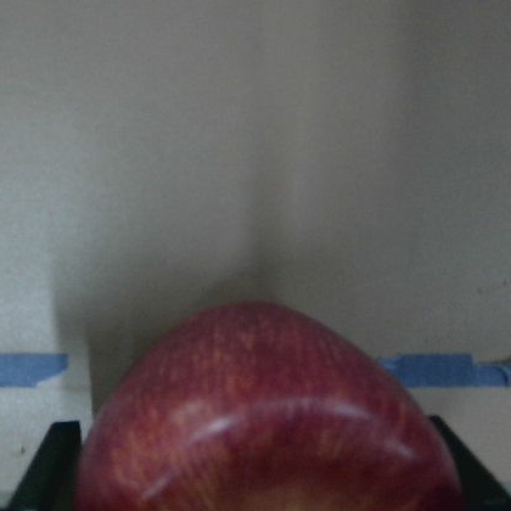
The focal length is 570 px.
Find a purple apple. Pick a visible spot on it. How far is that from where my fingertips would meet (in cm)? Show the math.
Where the fingertips would meet: pixel (242, 433), depth ~ 16.0 cm
Purple apple: pixel (253, 417), depth ~ 11.2 cm
Ahead = object depth - fingertip depth = 11.2 - 16.0 = -4.8 cm
Right of the fingertips ~ -0.1 cm
Down from the fingertips ~ -2.0 cm
Total distance = sqrt(ahead**2 + right**2 + down**2) = sqrt((-4.8)**2 + (-0.1)**2 + (-2.0)**2) = 5.2 cm
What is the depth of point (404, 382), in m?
0.15
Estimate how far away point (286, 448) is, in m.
0.11
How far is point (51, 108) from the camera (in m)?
0.14
